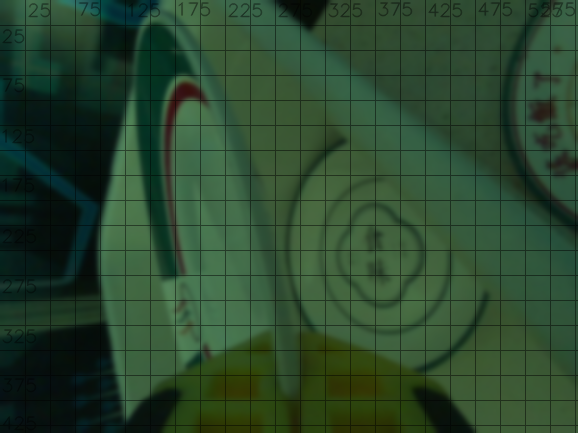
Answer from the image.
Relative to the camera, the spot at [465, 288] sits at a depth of 221 millimetres.
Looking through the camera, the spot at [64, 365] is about 600 millimetres away.
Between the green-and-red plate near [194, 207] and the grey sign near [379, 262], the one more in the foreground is the green-and-red plate.
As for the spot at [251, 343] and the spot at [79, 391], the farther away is the spot at [79, 391].
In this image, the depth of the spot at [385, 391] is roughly 63 millimetres.
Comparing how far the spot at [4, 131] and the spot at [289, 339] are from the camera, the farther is the spot at [4, 131].
